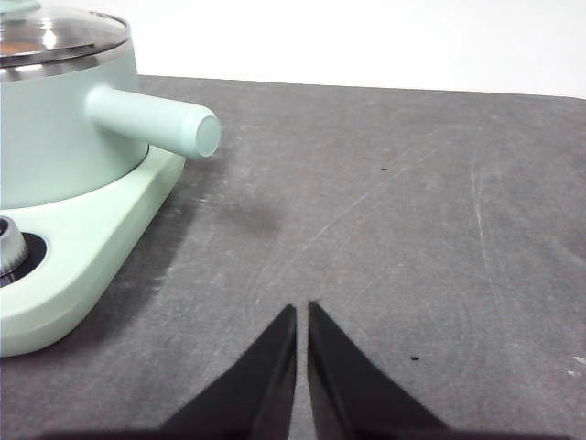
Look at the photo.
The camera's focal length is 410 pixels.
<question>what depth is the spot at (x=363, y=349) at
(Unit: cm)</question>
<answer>The spot at (x=363, y=349) is at a depth of 25.1 centimetres.</answer>
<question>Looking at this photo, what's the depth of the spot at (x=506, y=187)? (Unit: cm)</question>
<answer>The distance from the camera to the spot at (x=506, y=187) is 42.4 centimetres.</answer>
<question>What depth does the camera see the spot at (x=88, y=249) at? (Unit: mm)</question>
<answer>The spot at (x=88, y=249) sits 235 millimetres from the camera.</answer>
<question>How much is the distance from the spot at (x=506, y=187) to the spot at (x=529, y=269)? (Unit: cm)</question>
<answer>A string stretched from the spot at (x=506, y=187) to the spot at (x=529, y=269) would measure 13.1 centimetres.</answer>
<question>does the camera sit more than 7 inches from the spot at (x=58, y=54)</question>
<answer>Yes</answer>
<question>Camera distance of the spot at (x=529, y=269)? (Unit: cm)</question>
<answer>The spot at (x=529, y=269) appears at a camera distance of 31.9 centimetres.</answer>
